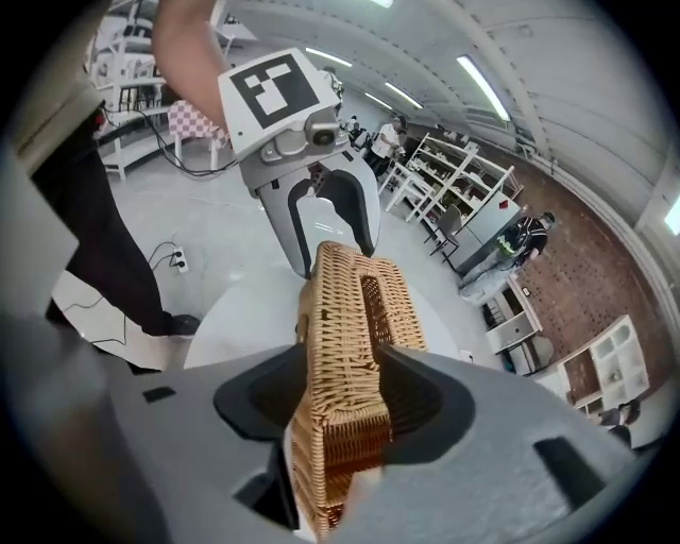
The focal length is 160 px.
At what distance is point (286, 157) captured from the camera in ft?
0.35

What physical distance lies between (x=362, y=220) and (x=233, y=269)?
3.511ft

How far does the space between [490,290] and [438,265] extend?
3.133 ft

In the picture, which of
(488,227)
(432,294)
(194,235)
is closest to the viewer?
(194,235)

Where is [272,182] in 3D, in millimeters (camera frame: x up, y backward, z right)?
(70, -116, -57)

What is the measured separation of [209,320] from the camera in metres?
0.19

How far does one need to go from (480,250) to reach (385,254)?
188.5 cm

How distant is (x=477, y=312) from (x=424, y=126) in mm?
5518

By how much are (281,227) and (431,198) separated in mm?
4106

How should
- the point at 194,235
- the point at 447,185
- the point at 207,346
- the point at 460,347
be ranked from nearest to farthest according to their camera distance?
1. the point at 207,346
2. the point at 194,235
3. the point at 460,347
4. the point at 447,185

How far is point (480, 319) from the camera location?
78.23 inches

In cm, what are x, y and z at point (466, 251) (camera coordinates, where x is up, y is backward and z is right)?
(28.3, -238.9, 220.7)

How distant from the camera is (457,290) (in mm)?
2166

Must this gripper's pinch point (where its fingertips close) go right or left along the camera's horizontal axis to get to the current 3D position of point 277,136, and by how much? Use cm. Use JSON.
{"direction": "left", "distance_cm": 4.3}

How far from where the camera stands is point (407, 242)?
7.761 ft

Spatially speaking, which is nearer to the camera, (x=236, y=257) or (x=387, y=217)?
(x=236, y=257)

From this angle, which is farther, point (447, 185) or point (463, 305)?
point (447, 185)

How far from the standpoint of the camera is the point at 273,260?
3.617 feet

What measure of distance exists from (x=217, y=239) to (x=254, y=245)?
0.950ft

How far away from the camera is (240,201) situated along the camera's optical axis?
1.34 metres

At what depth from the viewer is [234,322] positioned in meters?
0.21

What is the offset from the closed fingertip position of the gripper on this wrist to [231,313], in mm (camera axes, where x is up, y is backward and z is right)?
(-20, -108, -165)

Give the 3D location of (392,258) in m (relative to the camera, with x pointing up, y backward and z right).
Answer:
(0.103, -1.848, 0.605)

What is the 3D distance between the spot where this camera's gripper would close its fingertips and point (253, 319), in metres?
0.18

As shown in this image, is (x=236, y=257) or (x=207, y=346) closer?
(x=207, y=346)

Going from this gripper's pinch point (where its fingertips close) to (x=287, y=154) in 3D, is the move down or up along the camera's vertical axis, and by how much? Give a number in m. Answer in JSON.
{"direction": "up", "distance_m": 0.140}

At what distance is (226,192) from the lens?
133.5 cm
